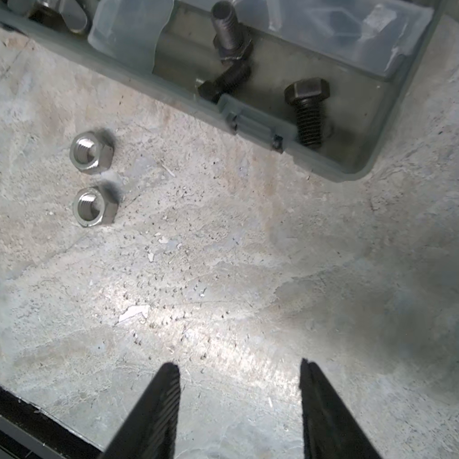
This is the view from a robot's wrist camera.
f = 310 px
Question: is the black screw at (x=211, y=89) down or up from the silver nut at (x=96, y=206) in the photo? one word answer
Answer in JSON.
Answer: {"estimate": "up"}

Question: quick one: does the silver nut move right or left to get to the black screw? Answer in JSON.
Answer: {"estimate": "right"}

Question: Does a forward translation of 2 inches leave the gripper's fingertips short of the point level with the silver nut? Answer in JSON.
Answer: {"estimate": true}

